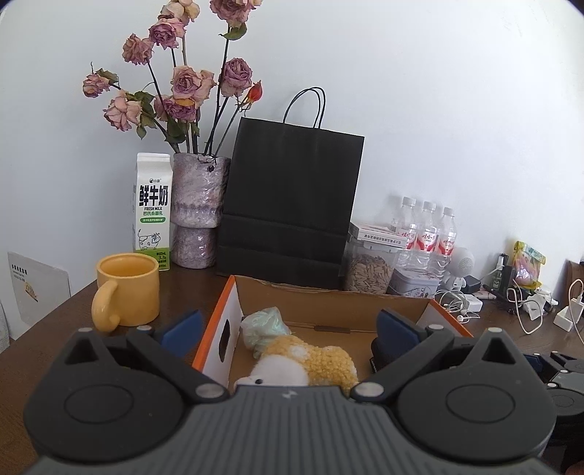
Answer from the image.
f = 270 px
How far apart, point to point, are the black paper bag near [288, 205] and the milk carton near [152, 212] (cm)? 26.5 centimetres
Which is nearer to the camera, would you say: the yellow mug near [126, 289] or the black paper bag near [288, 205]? The yellow mug
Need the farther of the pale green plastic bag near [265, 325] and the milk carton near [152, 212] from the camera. The milk carton
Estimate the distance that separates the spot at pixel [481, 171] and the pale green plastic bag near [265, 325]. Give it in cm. 71.6 centimetres
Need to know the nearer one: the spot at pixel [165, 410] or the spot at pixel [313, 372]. The spot at pixel [165, 410]
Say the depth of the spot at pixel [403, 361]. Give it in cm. 7.1 centimetres
